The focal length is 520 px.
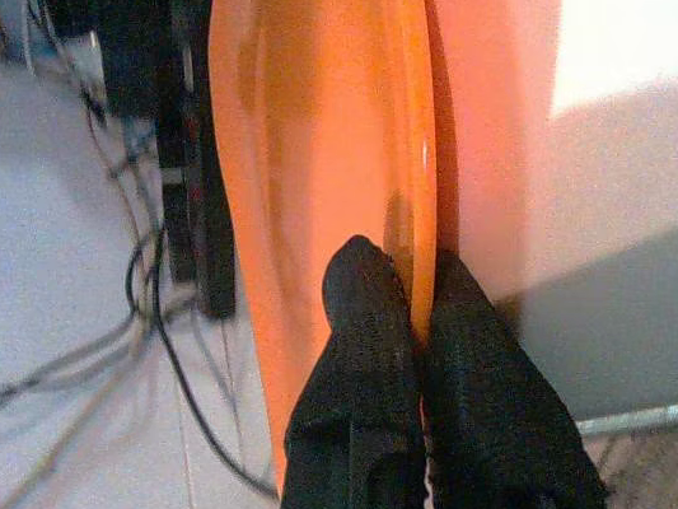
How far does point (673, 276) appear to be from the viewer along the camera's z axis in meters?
0.061

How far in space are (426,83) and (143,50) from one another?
293mm

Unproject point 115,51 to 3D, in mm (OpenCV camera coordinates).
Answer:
(-134, -121, 311)

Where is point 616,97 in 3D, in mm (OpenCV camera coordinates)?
(36, -21, 65)

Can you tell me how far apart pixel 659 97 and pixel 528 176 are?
0.81 inches

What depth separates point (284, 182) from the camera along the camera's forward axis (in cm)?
20.7

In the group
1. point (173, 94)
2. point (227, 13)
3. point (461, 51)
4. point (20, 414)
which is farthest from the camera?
point (20, 414)

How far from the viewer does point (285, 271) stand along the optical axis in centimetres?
22.0

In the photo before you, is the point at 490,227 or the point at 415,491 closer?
the point at 415,491

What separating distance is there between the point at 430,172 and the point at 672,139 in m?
0.032

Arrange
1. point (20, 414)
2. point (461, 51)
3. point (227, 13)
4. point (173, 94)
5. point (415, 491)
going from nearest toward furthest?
point (415, 491) < point (461, 51) < point (227, 13) < point (173, 94) < point (20, 414)

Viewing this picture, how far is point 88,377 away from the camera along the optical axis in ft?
1.621

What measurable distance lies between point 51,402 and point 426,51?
52.1 cm

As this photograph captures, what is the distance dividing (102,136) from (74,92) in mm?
65

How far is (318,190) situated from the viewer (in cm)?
16.5

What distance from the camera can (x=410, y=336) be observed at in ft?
0.237

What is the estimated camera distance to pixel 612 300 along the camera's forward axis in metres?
0.068

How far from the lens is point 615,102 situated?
6.5 cm

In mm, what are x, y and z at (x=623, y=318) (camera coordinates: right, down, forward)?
(39, 9, 68)

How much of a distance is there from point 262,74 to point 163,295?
0.349 metres

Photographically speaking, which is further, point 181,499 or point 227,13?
point 181,499

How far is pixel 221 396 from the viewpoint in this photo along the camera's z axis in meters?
0.516

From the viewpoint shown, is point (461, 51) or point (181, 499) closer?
point (461, 51)
